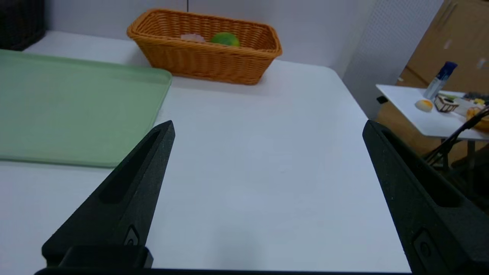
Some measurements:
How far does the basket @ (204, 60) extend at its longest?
26.7 cm end to end.

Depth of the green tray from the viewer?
37.7 cm, roughly.

